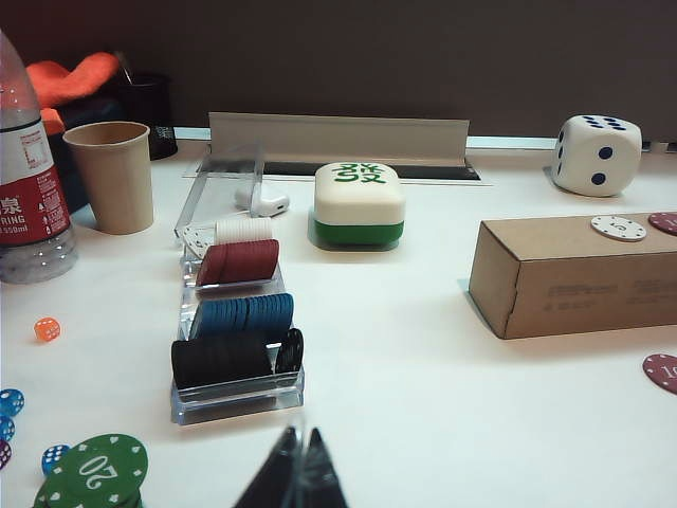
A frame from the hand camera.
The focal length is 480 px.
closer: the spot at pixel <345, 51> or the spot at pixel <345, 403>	The spot at pixel <345, 403>
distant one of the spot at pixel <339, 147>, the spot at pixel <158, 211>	The spot at pixel <339, 147>
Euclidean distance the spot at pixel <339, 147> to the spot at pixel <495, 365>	43.7 cm
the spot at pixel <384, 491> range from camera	24.6 cm
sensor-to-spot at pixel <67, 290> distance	38.4 cm
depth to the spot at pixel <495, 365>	32.7 cm
